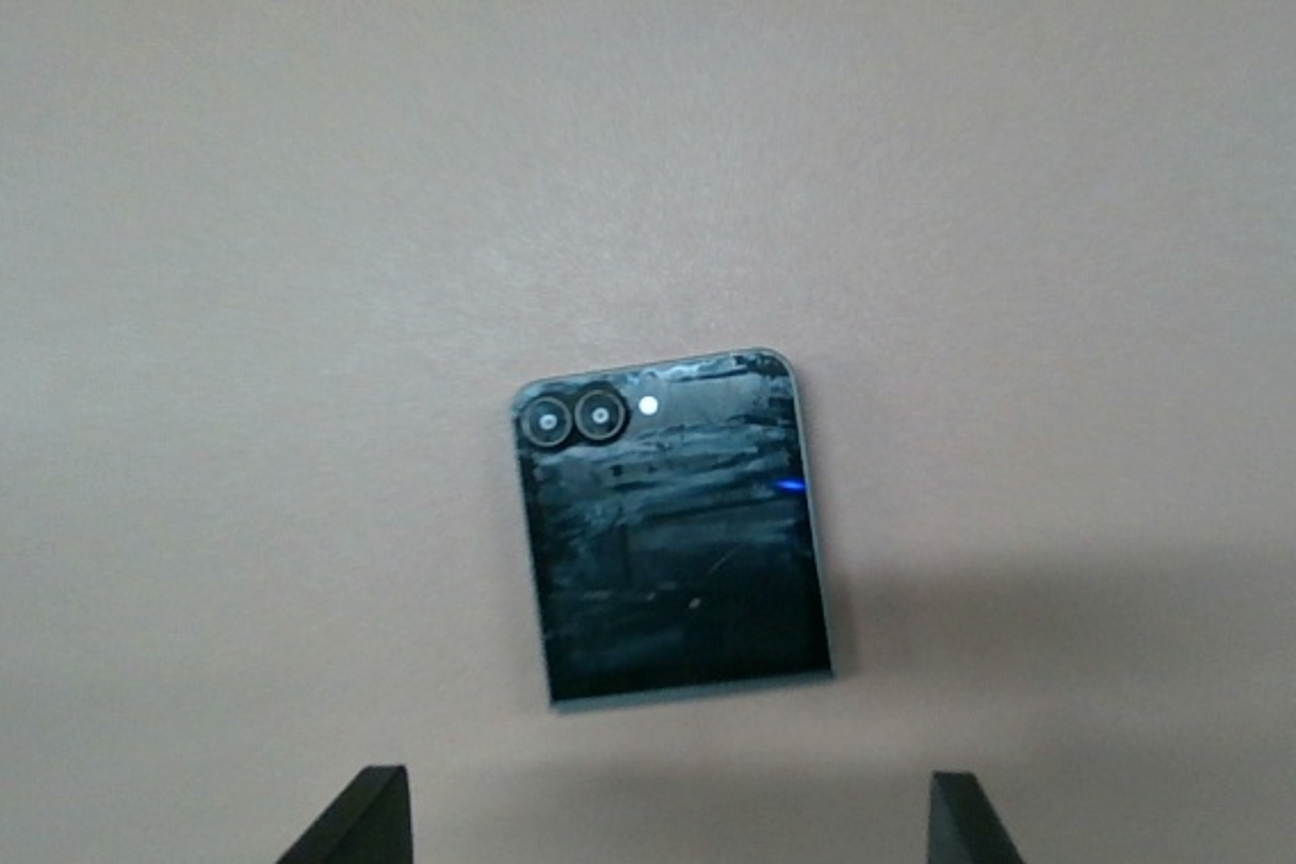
Query: Tell me how wide the squarish phone at (674,525) is. Round it.
Result: About 7 cm
Query: What's the distance to the squarish phone at (674,525) from the camera position? Round it.
Result: About 22 cm
